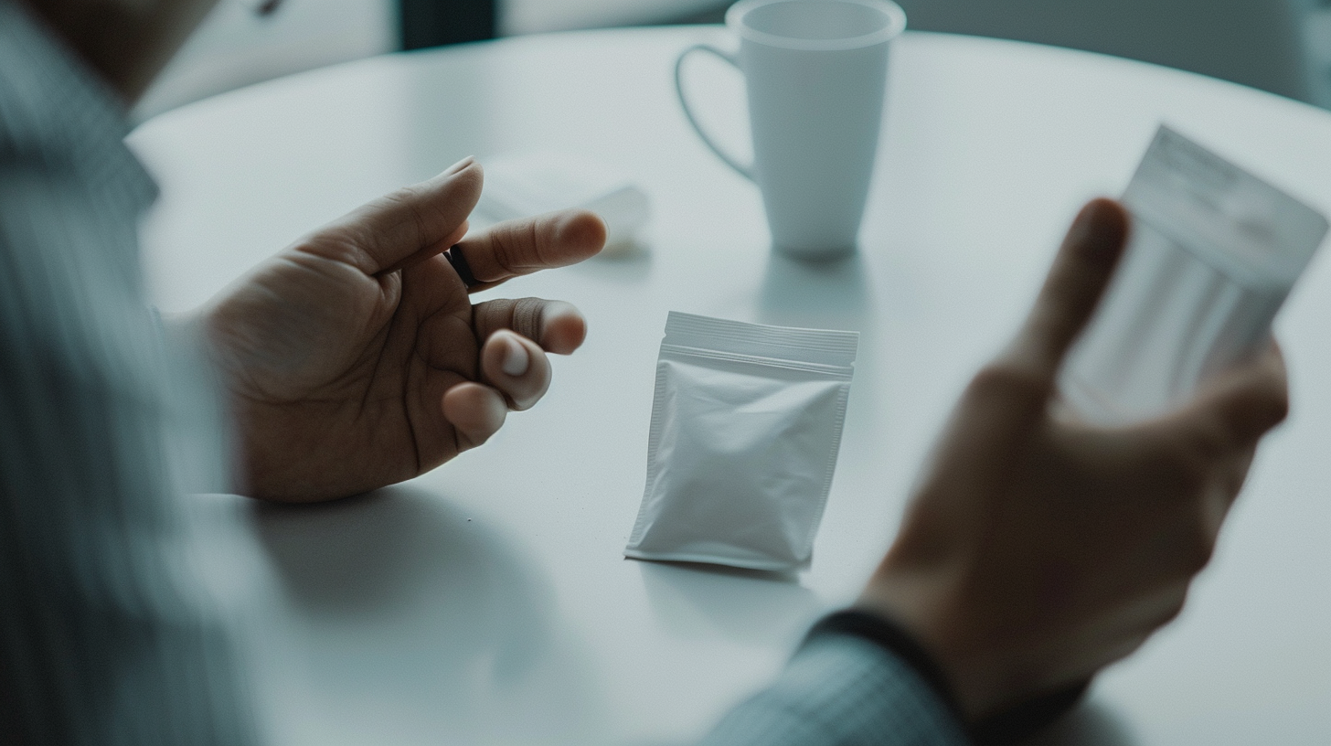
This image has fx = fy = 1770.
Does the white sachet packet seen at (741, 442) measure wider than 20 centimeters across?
no

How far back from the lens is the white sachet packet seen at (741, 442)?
about 0.666 meters

